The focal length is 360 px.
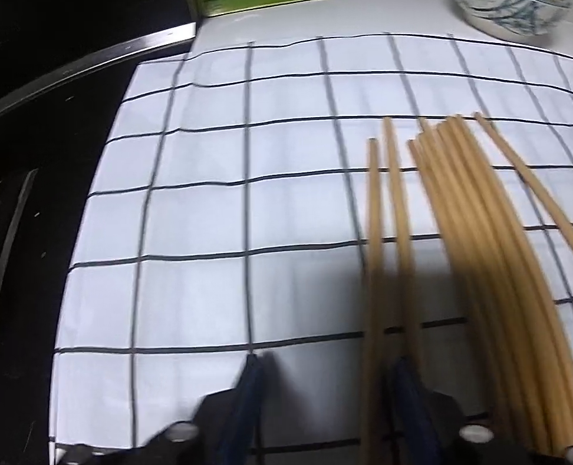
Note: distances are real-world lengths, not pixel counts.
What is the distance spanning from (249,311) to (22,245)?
0.511 feet

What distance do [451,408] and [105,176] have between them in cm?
18.6

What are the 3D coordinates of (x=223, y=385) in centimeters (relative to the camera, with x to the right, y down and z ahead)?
(-2.4, 5.5, 12.1)

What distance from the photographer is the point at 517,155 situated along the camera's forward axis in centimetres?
16.9

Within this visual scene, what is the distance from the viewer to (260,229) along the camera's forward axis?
0.16 m

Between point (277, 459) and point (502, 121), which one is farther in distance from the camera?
point (502, 121)

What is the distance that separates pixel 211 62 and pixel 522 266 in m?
0.22

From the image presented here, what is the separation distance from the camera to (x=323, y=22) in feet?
0.89

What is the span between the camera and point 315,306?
0.14m

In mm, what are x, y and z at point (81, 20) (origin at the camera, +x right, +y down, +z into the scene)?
(-191, -197, 249)

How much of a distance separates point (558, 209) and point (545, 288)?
0.05m

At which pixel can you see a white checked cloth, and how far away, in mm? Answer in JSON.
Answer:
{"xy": [211, 222], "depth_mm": 158}

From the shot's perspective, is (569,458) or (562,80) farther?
(562,80)

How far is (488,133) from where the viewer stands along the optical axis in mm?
179

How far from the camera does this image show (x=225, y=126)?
19.1 cm

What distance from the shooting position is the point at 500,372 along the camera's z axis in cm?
11.3

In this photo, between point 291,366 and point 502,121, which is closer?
point 291,366

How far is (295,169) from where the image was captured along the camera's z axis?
17.3cm
